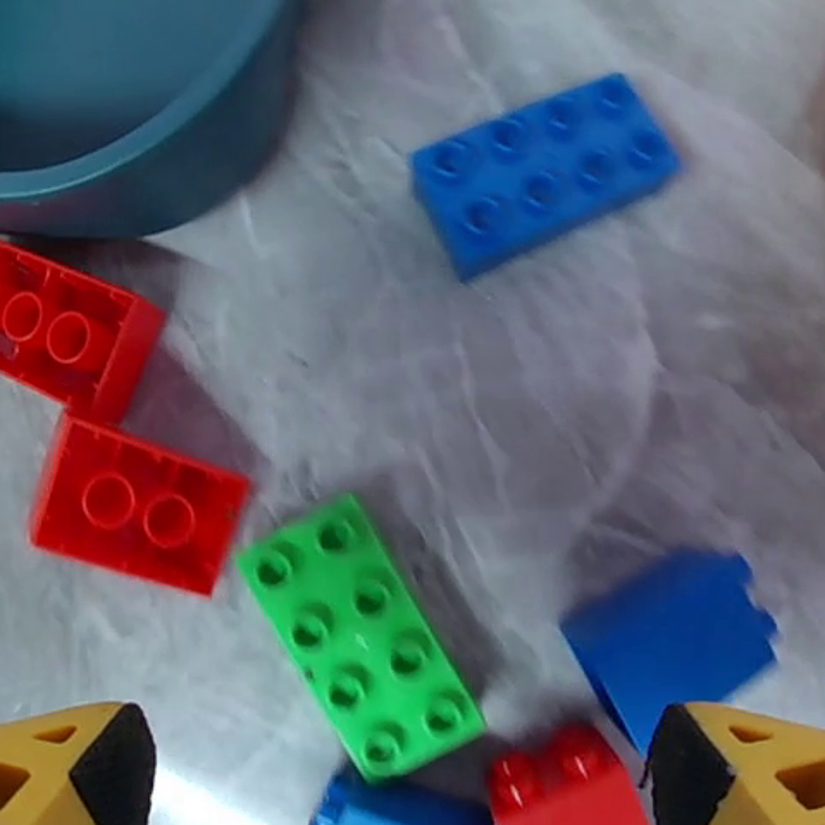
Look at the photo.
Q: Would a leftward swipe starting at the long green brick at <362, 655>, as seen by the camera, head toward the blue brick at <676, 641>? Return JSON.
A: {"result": "no"}
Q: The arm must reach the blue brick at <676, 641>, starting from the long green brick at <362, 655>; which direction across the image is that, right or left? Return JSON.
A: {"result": "right"}
